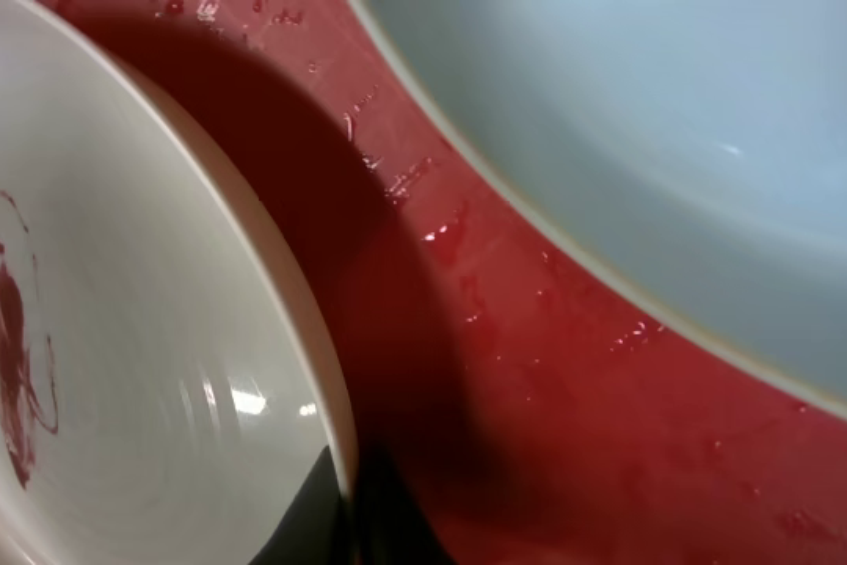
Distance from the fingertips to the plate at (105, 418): 7.2 cm.
